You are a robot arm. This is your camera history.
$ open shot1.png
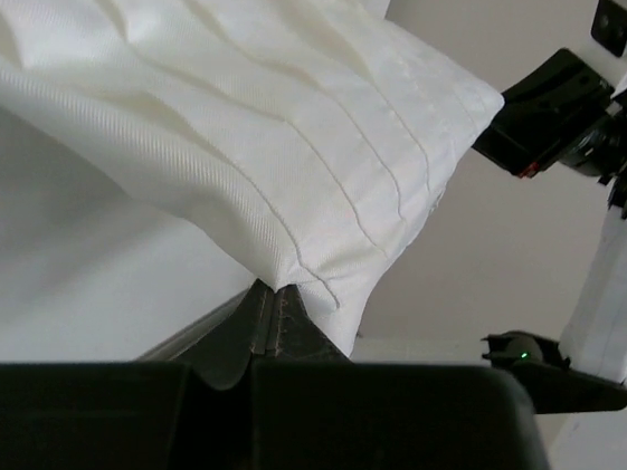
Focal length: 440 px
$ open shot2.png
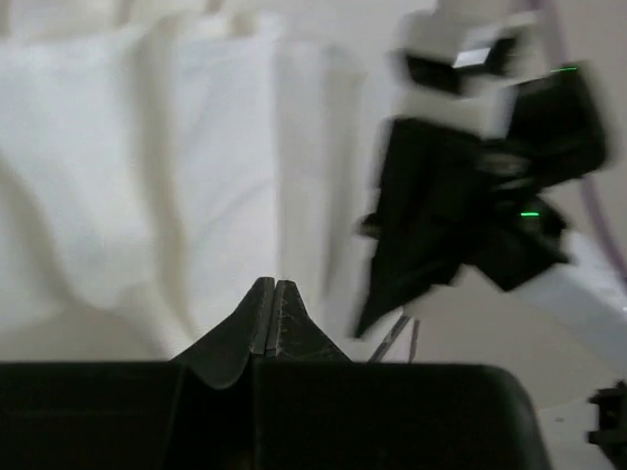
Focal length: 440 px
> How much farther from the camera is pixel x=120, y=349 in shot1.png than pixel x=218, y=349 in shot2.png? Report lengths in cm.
24.8 centimeters
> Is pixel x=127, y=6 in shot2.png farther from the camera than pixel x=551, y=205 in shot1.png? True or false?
False
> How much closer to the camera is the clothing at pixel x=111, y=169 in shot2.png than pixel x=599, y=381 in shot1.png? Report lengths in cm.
28.0 centimeters
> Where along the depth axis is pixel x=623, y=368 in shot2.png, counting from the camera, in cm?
36.4 centimeters
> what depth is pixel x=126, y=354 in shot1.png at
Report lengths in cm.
34.5 centimeters
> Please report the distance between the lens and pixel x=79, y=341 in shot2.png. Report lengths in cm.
20.0 centimeters
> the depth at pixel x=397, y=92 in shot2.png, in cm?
55.8 centimeters
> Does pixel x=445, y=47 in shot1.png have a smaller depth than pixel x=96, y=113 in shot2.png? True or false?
False
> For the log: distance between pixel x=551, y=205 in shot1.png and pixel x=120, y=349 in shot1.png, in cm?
73.0 centimeters
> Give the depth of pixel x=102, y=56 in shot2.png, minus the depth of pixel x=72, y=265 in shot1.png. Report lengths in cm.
-5.9 centimeters
